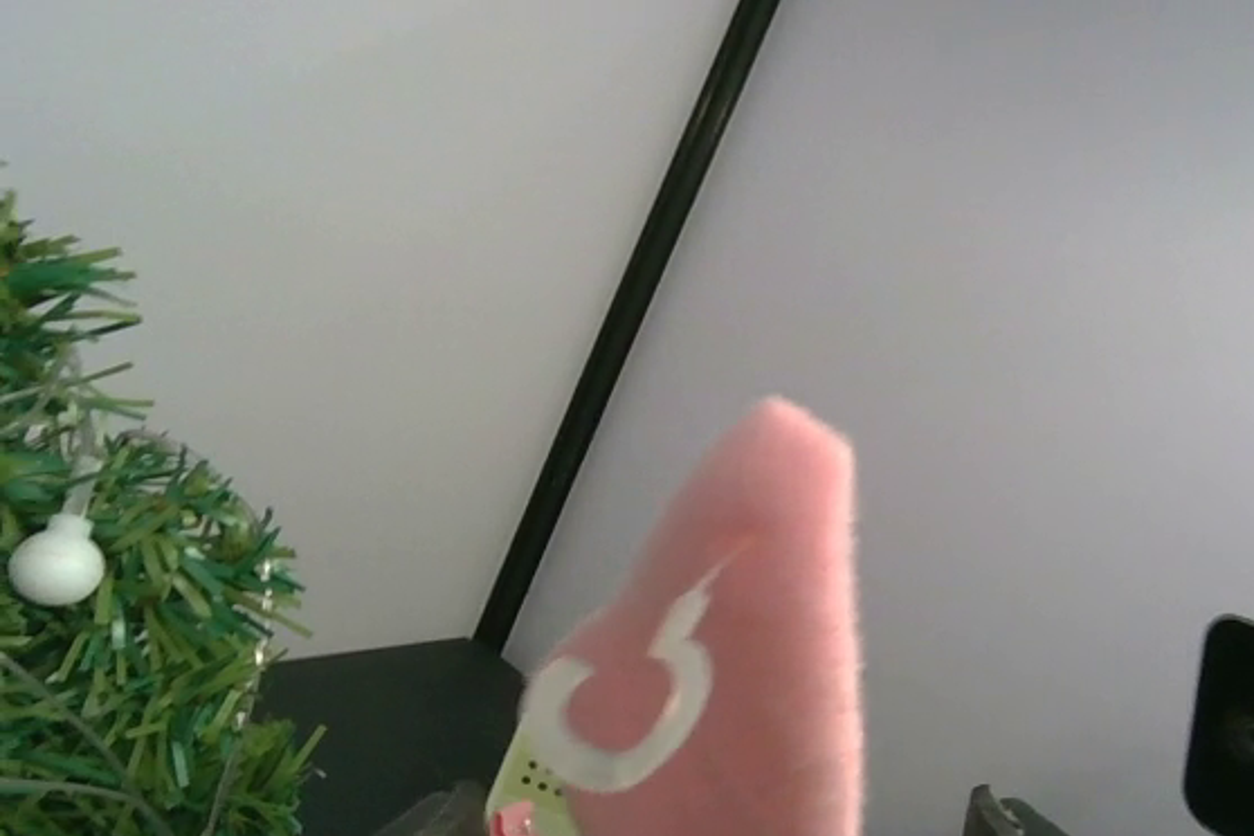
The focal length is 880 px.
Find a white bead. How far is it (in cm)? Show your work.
Position in the image: (57, 565)
Edge pixels: (34, 534), (84, 596)
Apparent span = √((84 - 34)² + (596 - 534)²) = 80 px
Real span ≈ 1.5 cm
Depth = focal length · real span / apparent span = 880 · 1.5 / 80 = 16.5 cm
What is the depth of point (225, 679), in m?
0.190
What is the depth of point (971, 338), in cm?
80.8
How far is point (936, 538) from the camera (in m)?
0.826
